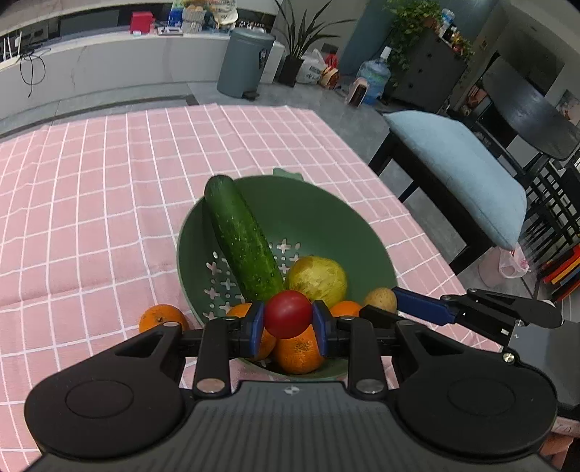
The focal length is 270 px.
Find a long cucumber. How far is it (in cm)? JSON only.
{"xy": [240, 236], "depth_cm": 20.7}
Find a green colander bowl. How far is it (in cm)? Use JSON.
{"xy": [355, 232], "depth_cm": 28.0}
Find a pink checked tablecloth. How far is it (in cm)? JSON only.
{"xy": [90, 181], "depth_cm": 27.5}
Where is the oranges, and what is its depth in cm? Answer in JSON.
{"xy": [297, 350], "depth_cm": 19.3}
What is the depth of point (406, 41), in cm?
181.0
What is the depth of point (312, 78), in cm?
186.1
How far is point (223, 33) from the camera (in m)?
1.237
